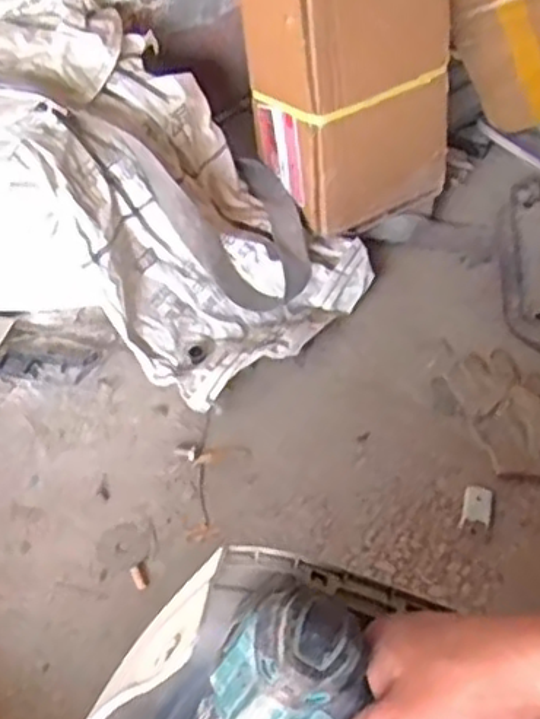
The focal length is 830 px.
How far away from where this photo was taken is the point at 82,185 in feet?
3.310

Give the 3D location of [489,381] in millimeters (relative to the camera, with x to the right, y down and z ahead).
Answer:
(280, 28, 1088)

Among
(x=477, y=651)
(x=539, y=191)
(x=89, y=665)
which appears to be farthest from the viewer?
(x=539, y=191)

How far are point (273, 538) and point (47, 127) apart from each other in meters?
0.575

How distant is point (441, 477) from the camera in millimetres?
983

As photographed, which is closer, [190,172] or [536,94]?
[190,172]

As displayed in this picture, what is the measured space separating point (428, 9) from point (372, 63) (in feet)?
0.387

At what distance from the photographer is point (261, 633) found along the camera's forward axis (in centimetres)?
39.9

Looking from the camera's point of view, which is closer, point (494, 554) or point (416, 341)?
point (494, 554)

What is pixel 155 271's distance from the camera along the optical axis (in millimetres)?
1103

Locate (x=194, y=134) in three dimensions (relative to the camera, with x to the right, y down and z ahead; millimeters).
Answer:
(-110, -326, 1206)

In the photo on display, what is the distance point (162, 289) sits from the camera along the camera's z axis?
110.6cm

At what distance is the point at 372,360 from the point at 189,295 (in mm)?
263

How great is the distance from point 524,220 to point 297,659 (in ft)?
3.508

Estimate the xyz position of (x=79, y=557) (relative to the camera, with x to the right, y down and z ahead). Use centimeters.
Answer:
(-20.9, 21.8, 90.4)

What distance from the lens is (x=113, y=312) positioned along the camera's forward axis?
3.376 feet

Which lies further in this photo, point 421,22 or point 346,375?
point 421,22

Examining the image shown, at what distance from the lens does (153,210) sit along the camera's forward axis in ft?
3.570

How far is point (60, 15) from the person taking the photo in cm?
118.1

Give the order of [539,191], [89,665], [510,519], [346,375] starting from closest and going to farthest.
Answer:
[89,665] < [510,519] < [346,375] < [539,191]

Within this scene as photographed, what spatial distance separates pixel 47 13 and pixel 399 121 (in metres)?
0.535

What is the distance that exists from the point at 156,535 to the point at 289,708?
534 millimetres

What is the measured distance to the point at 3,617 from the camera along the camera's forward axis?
849 mm
